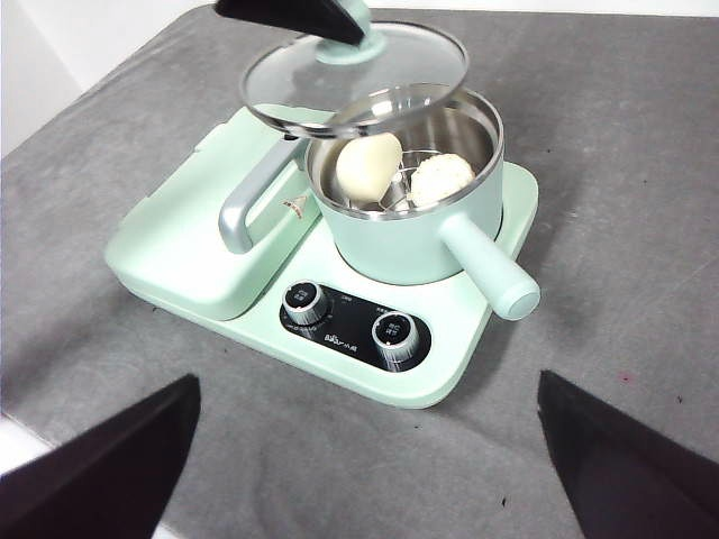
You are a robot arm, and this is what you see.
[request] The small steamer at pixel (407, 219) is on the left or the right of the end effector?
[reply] The small steamer at pixel (407, 219) is positioned to the gripper's right.
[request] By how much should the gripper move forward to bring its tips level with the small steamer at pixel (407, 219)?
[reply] The gripper's remaining advance to be level with the small steamer at pixel (407, 219) is 24.0 centimetres.
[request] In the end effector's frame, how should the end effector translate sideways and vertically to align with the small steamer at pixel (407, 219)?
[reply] To center the small steamer at pixel (407, 219) on the tool axis, the gripper moves 2.7 centimetres right and 2.5 centimetres down.
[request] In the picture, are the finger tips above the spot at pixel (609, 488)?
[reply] Yes.
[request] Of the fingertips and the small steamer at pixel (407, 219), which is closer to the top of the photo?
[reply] The small steamer at pixel (407, 219) is closer to the top edge than the fingertips.
